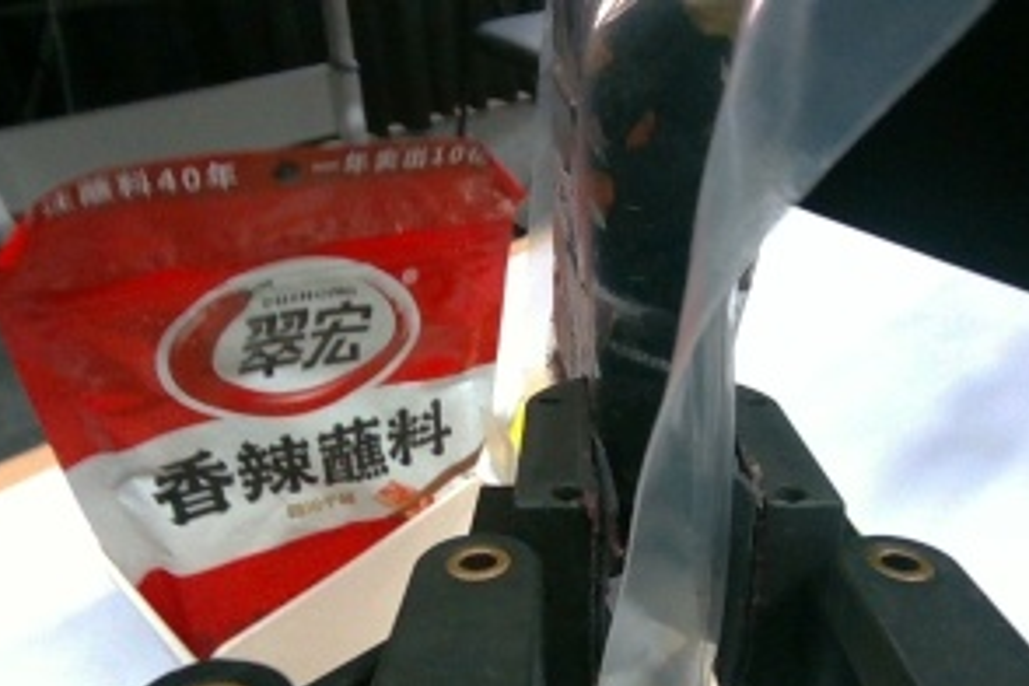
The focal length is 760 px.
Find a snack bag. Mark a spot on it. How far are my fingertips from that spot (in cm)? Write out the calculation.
Where the fingertips would meet: at (639, 471), depth ≈ 11.4 cm
Snack bag: at (246, 299), depth ≈ 23.9 cm
Forward = object depth - fingertip depth = 23.9 - 11.4 = 12.5 cm
Right of the fingertips ≈ -11.3 cm
Down from the fingertips ≈ -4.6 cm
Total distance = √(forward² + right² + down²) = √(12.5² + (-11.3)² + (-4.6)²) = 17.5 cm
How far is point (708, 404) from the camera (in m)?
0.072
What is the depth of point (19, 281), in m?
0.201
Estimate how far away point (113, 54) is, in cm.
161.7
